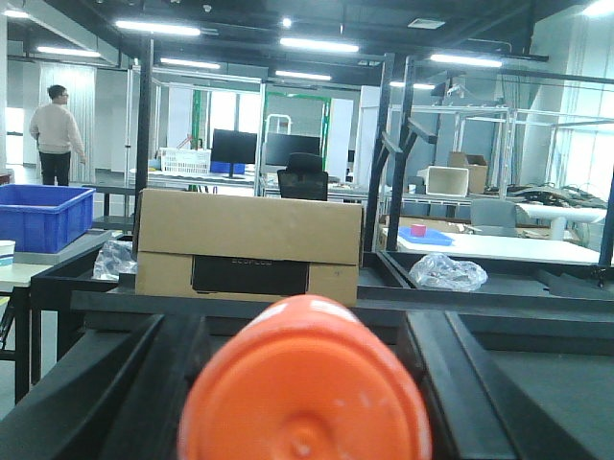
**Where in the image do you see a closed cardboard box, and how far from the camera (in centimetres)?**
column 247, row 240, 97.1cm

**Less than 10cm between the lens and the point at column 348, row 367?**
yes

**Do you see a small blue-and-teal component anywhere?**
no

**Depth to the orange cylinder seen at column 304, row 383, please.**
Roughly 8.0cm from the viewpoint.

**Give the pixel coordinates of the blue crate.**
column 44, row 214

